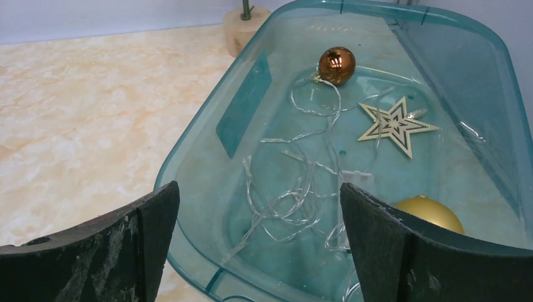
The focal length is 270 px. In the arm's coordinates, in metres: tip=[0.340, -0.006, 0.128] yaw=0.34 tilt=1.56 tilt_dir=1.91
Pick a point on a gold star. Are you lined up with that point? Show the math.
Gold star: at (398, 126)
Where the gripper would land if it went straight down: (269, 259)
Gap right in the image ≈ 0.154 m
Gap up in the image ≈ 0.148 m
Image right, in the arm's axes = (cos(yaw), sin(yaw)) = (cos(0.34), sin(0.34)) = (0.943, 0.333)
Image up, in the arm's axes = (-sin(yaw), cos(yaw)) = (-0.333, 0.943)
Move = gap right * image right + gap up * image up = 0.154 * (0.943, 0.333) + 0.148 * (-0.333, 0.943) = (0.096, 0.191) m
Target = tip + move = (0.340, -0.006) + (0.096, 0.191) = (0.436, 0.185) m
Length of the move = sqrt(0.096^2 + 0.191^2) = 0.214 m
Lined up (within 0.02 m)? 0.214 >= 0.02, so no
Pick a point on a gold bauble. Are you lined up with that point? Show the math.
Gold bauble: at (418, 206)
Where the gripper would land if it went straight down: (269, 259)
Gap right in the image ≈ 0.121 m
Gap up in the image ≈ 0.024 m
Image right, in the arm's axes = (cos(yaw), sin(yaw)) = (cos(0.34), sin(0.34)) = (0.943, 0.333)
Image up, in the arm's axes = (-sin(yaw), cos(yaw)) = (-0.333, 0.943)
Move = gap right * image right + gap up * image up = 0.121 * (0.943, 0.333) + 0.024 * (-0.333, 0.943) = (0.106, 0.063) m
Target = tip + move = (0.340, -0.006) + (0.106, 0.063) = (0.446, 0.057) m
Length of the move = sqrt(0.106^2 + 0.063^2) = 0.123 m
Lined up (within 0.02 m)? 0.123 >= 0.02, so no
